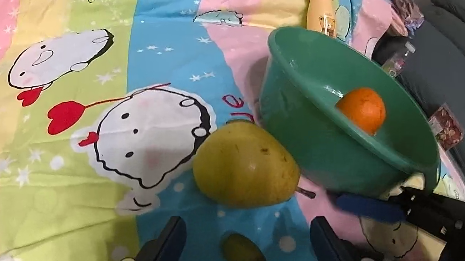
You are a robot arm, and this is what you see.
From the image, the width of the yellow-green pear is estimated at 6.0 cm.
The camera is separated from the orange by 18.5 cm.
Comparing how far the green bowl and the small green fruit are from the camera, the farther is the green bowl.
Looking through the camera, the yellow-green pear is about 11.7 cm away.
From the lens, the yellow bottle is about 37.4 cm away.
